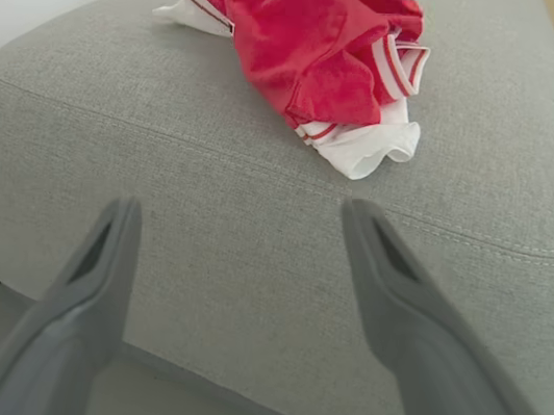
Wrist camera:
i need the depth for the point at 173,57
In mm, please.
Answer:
401
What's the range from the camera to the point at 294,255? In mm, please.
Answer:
353
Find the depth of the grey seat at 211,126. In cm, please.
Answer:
36.0
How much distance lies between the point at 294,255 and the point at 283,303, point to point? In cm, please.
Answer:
4.0
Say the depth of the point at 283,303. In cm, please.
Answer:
37.1
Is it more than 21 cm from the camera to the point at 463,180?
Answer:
Yes.
